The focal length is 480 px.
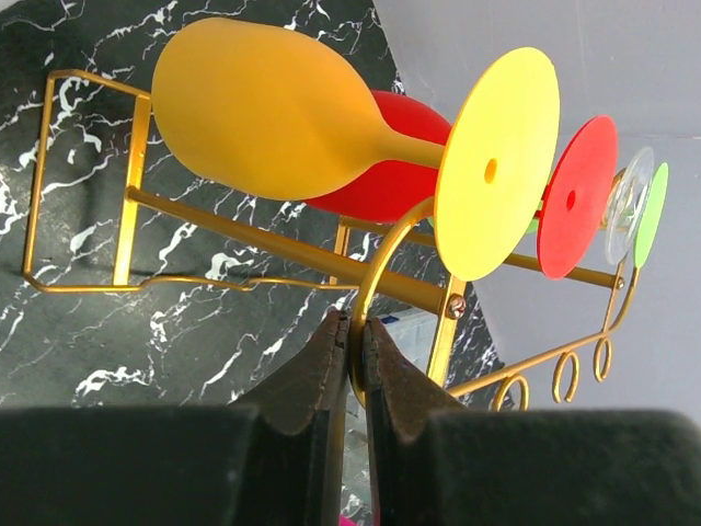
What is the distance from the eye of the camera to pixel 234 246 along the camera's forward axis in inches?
19.21

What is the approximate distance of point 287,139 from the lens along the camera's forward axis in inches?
7.40

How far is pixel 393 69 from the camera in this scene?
23.99 inches

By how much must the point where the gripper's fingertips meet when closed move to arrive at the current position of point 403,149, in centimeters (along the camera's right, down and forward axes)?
(1.8, -6.0, 2.0)

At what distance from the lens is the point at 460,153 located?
0.129 metres

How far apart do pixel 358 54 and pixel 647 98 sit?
316 millimetres

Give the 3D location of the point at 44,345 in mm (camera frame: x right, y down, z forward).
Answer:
(-244, 66, 379)

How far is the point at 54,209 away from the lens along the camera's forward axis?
366mm

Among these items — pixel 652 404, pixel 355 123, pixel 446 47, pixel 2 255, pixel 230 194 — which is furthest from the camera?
pixel 652 404

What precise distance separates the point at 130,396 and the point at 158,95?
31.4cm

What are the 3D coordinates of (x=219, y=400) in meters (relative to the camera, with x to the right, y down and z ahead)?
(-0.140, 0.148, 0.510)

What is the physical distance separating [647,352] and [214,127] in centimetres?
77.8

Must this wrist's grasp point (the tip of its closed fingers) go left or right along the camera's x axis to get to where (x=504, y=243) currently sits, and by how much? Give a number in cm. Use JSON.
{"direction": "right", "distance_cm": 5.2}

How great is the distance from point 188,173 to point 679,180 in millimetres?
516

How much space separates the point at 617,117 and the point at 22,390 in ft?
2.016

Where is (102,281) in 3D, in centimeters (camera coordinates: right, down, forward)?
(-20.9, 1.5, 40.1)

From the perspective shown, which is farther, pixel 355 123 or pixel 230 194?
pixel 230 194

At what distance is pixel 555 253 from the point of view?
0.213 metres

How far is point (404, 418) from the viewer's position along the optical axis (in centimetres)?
7.1

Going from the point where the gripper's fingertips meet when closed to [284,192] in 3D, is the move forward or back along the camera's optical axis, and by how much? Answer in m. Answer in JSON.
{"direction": "forward", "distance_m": 0.057}

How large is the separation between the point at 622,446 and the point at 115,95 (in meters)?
0.431

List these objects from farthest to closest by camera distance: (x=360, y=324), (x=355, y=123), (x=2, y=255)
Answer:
(x=2, y=255) > (x=355, y=123) > (x=360, y=324)

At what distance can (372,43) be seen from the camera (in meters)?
0.574

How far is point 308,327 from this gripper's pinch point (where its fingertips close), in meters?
0.443

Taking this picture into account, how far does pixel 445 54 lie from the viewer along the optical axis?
562 millimetres

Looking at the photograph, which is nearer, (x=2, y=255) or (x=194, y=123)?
(x=194, y=123)

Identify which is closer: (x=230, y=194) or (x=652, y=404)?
(x=230, y=194)
